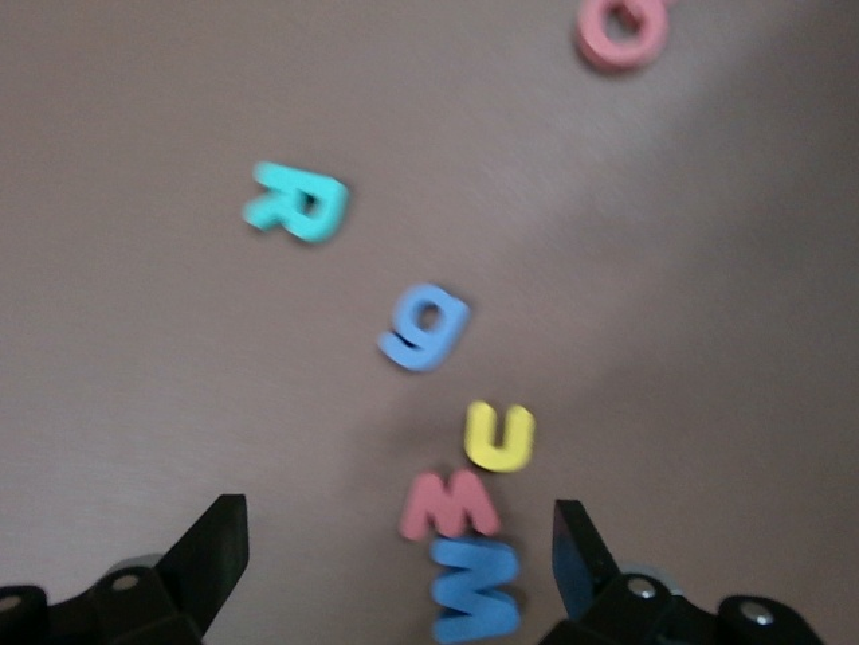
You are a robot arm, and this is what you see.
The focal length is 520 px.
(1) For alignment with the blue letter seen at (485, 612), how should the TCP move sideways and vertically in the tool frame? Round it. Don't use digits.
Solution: Three centimetres to the right, five centimetres down.
